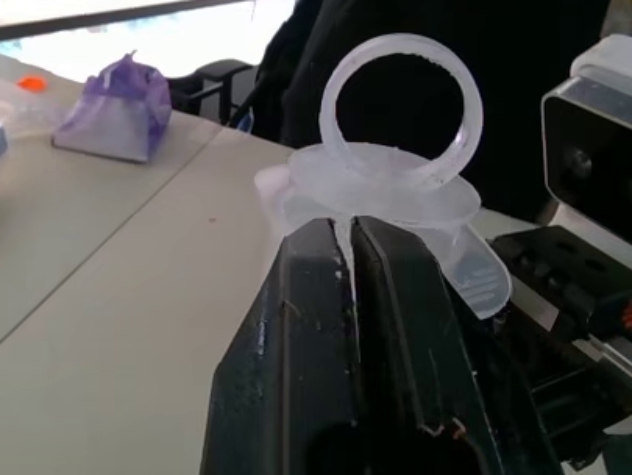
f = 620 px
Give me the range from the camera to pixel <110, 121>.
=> Approximately 56.6 cm.
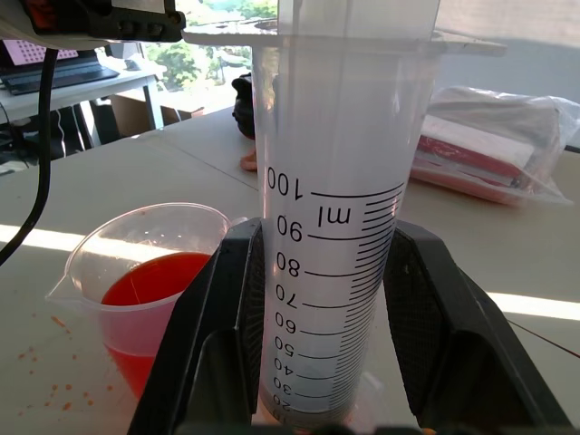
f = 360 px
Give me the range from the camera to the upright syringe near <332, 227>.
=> Approximately 7.2 cm.
